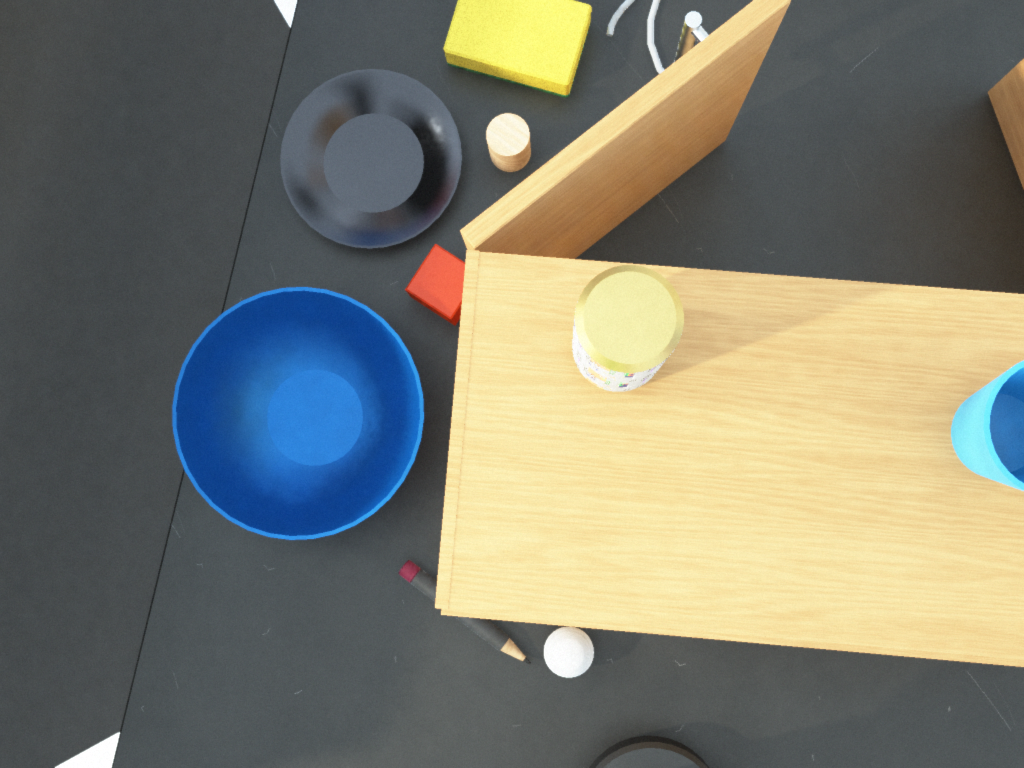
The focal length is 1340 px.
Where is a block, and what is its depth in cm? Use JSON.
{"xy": [439, 284], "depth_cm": 107.2}
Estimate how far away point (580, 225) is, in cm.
98.3
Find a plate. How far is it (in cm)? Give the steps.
Pixel: (371, 158)
Edges: (280, 158), (461, 158)
Size in the image = 461 - 280 = 181 px
Physical size: about 15.0 cm
Depth = focal length * physical size / size in the image = 1340 * 15.0 / 181 = 111.0 cm
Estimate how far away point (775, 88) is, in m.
1.12
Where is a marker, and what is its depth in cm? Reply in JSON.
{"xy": [473, 624], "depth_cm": 108.0}
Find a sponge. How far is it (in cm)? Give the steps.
Pixel: (520, 41)
Edges: (453, 17), (581, 52)
Size in the image = sqrt((581 - 453)^2 + (52 - 17)^2) = 133 px
Physical size: about 10.9 cm
Depth = focal length * physical size / size in the image = 1340 * 10.9 / 133 = 109.8 cm
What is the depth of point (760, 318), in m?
0.78
